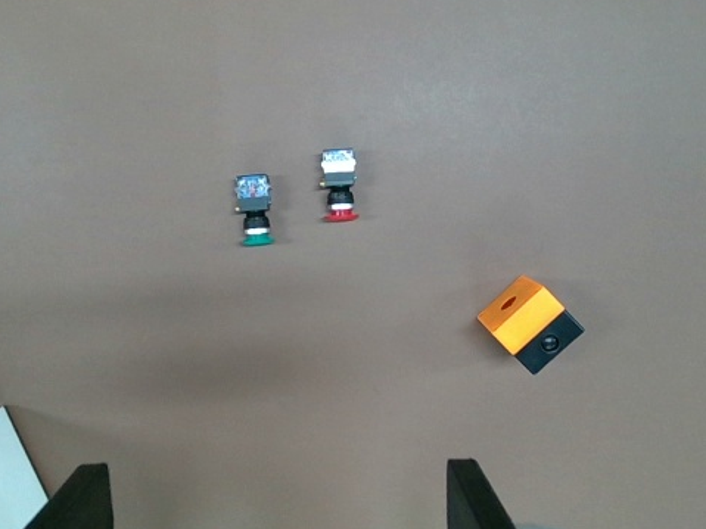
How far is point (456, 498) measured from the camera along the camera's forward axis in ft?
0.477

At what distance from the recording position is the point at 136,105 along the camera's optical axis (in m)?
0.630

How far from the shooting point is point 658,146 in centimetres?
65.1

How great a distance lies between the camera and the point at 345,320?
67.5 centimetres

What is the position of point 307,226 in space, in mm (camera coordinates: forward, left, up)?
(657, 53, 44)

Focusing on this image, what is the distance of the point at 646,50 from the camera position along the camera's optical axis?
634 mm

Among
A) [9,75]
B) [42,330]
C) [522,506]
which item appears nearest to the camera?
[9,75]

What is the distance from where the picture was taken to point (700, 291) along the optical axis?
0.677 metres

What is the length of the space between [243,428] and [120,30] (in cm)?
48.5

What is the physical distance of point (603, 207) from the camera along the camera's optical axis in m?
0.660

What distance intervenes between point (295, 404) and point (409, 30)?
0.450 metres

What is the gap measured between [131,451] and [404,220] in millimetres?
439

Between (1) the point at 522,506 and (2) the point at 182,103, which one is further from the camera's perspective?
(1) the point at 522,506

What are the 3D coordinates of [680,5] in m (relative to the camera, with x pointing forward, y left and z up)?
(0.626, -0.349, 0.277)

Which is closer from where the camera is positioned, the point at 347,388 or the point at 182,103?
the point at 182,103

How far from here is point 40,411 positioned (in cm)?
68.1

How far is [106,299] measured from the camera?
663mm

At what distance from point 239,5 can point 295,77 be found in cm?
9.9

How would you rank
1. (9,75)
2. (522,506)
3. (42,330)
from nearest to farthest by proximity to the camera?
(9,75), (42,330), (522,506)

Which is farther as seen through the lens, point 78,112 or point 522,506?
point 522,506

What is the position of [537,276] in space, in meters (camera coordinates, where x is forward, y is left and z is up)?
(0.671, -0.211, -0.014)

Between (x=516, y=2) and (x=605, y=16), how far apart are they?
0.096 m

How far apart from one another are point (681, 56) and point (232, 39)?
1.608 ft
